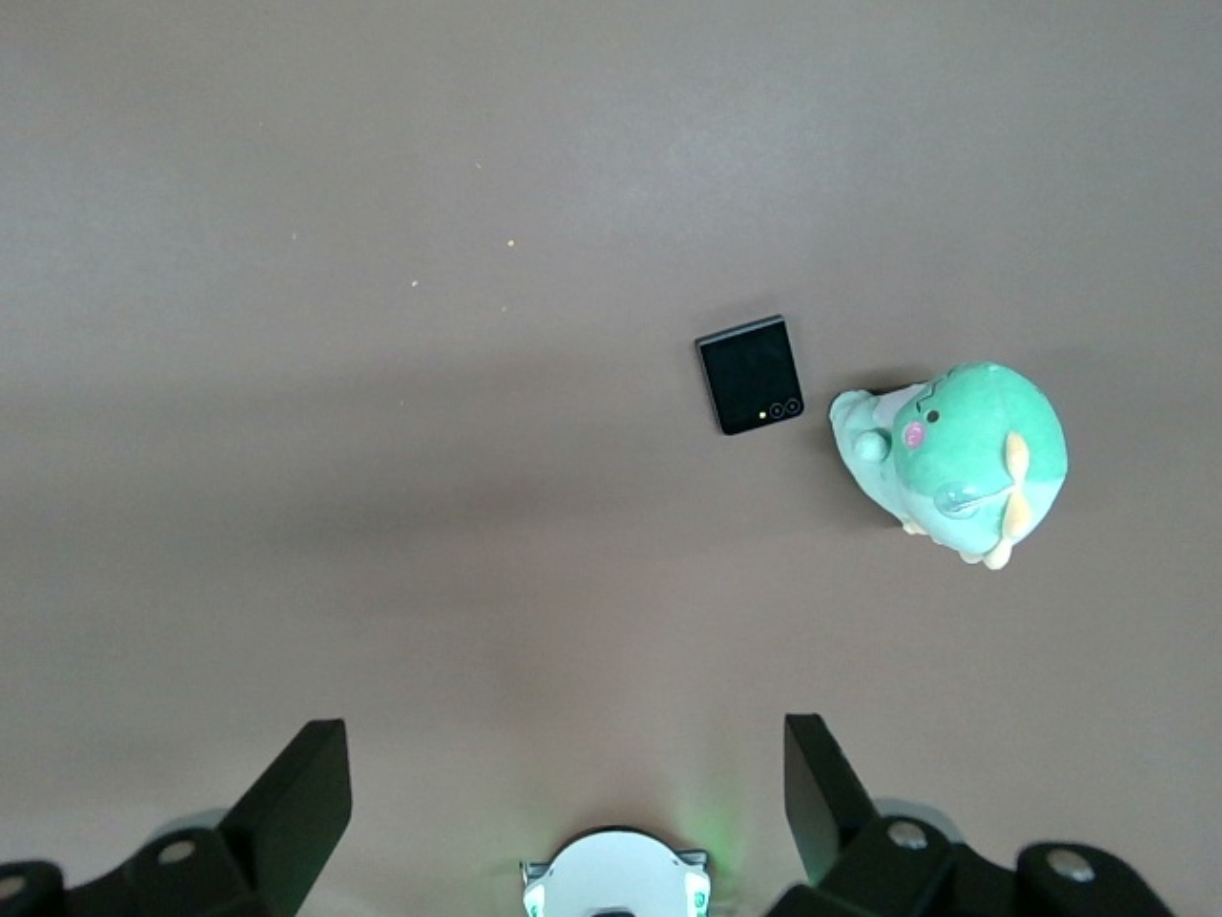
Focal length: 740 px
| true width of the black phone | 0.068m. |
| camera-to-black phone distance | 0.586m. |
